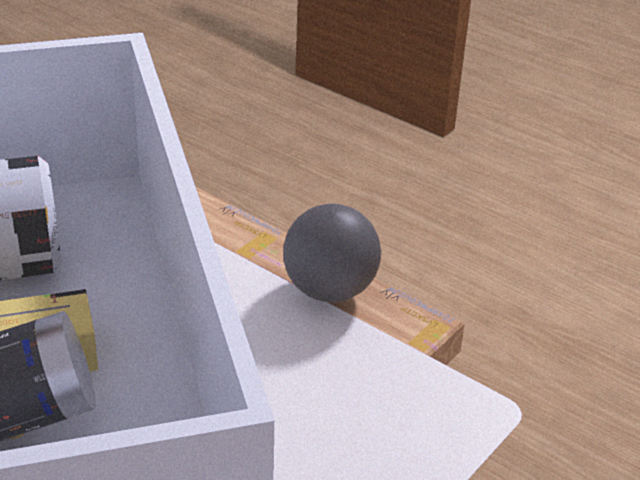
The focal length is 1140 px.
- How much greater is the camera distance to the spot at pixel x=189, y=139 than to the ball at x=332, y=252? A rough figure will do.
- 160 centimeters
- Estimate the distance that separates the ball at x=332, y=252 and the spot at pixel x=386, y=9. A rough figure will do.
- 165 centimeters
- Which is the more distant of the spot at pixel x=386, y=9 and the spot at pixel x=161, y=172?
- The spot at pixel x=386, y=9
